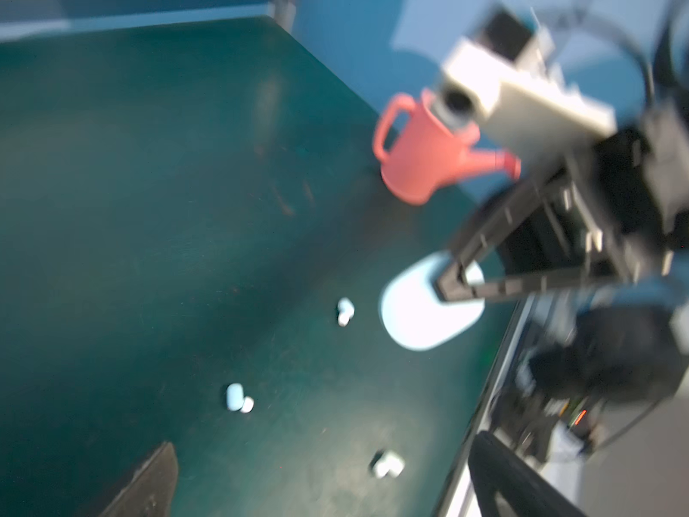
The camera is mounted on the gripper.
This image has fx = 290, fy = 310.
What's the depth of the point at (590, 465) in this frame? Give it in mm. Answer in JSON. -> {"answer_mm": 360}
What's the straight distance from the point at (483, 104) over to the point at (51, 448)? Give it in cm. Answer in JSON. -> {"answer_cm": 35.0}
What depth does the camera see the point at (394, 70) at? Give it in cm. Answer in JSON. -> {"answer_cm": 56.5}
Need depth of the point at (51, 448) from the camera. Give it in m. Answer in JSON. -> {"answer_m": 0.178}
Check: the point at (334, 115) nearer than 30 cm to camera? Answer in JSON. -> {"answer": false}
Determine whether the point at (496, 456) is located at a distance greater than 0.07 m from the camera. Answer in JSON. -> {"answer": true}
